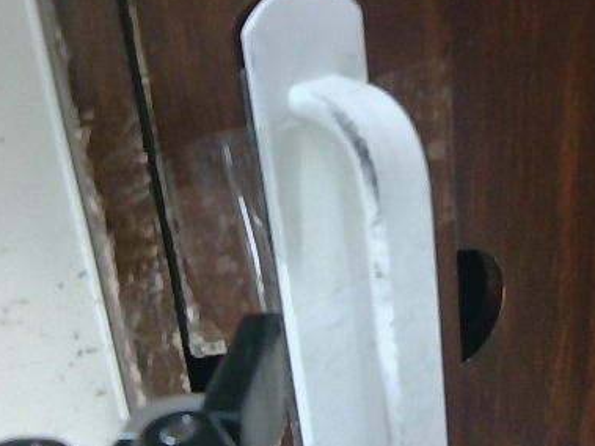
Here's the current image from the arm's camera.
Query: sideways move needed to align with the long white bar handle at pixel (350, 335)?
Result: My estimate is 26 millimeters to the left.
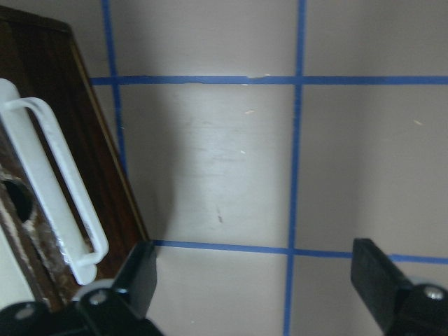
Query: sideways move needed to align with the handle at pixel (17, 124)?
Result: My estimate is 197 millimeters to the left.
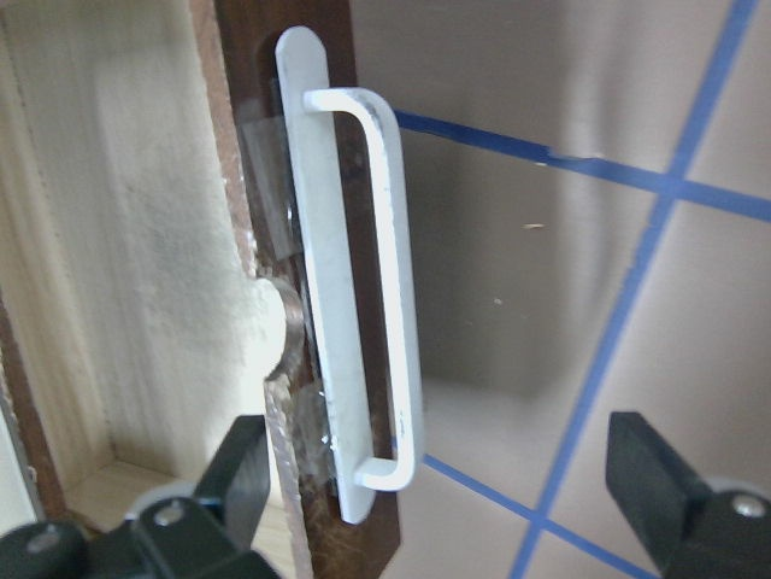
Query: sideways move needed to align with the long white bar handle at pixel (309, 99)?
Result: My estimate is 43 millimeters to the left.
